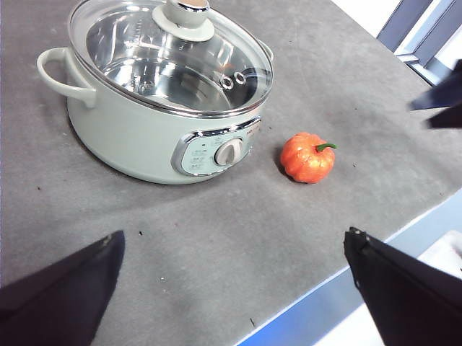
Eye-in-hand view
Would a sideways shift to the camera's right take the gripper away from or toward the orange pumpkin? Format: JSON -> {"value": "toward"}
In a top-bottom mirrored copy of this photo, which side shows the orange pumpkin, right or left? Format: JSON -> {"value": "right"}
